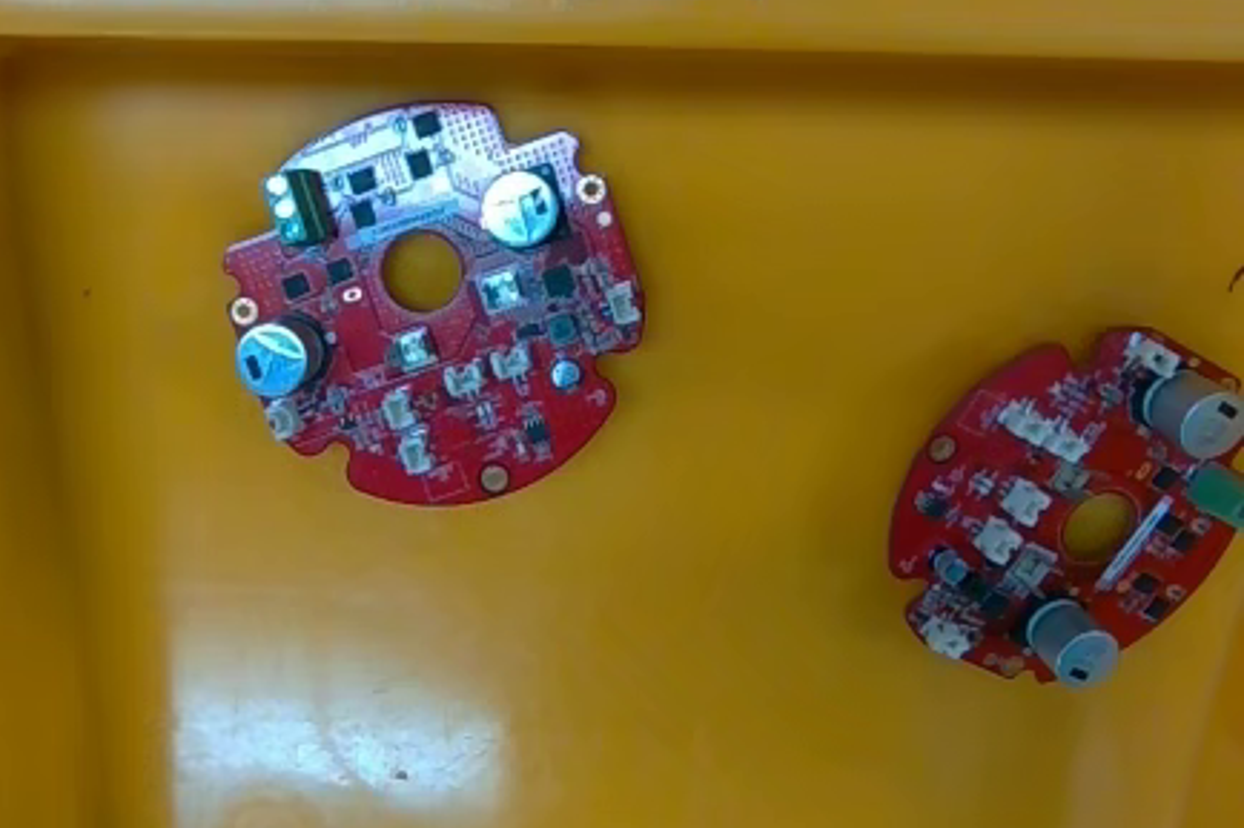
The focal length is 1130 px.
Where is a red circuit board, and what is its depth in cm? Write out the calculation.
Location: (1044, 434)
Edges: (970, 664), (1172, 341)
Size in the image = √((1172 − 970)² + (664 − 341)²) = 381 px
Actual size ≈ 9.2 cm
Depth = focal length × actual size ÷ size in the image = 1130 × 9.2 ÷ 381 = 27.3 cm
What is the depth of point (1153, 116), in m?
0.25
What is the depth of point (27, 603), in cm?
27.7
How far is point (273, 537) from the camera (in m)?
0.29
